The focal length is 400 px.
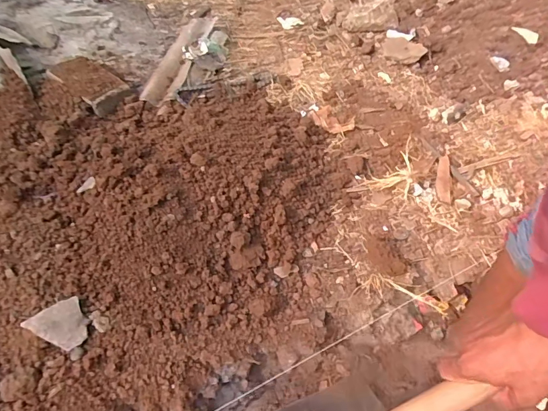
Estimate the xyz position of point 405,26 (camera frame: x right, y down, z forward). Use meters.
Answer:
(0.374, -0.510, 1.136)

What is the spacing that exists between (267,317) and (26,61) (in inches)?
37.28

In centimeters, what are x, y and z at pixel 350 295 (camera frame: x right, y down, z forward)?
(13.7, 16.1, 71.8)

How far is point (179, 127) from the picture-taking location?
2.831 ft

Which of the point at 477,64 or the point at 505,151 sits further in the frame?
the point at 477,64

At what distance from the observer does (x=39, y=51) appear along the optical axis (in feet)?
3.570

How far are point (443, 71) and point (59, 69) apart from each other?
973 mm

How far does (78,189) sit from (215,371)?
414mm

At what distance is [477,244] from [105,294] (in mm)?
678

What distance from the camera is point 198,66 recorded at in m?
1.017

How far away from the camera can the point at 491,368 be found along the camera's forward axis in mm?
388

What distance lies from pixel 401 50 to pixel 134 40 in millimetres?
753

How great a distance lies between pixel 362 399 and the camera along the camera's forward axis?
0.649m

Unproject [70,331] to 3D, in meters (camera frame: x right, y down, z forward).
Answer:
(-0.310, 0.192, 0.606)

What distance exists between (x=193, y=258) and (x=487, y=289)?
503 mm

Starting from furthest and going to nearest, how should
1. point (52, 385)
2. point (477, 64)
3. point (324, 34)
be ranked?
point (324, 34) → point (477, 64) → point (52, 385)

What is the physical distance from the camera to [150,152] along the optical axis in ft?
2.557

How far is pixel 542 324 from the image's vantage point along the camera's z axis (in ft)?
1.166

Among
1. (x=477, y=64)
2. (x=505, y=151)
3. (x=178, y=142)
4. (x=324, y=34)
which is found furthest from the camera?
(x=324, y=34)

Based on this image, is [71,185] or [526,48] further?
[526,48]

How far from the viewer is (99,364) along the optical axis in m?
0.592

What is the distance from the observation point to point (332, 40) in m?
1.149

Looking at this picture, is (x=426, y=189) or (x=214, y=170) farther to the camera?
(x=426, y=189)
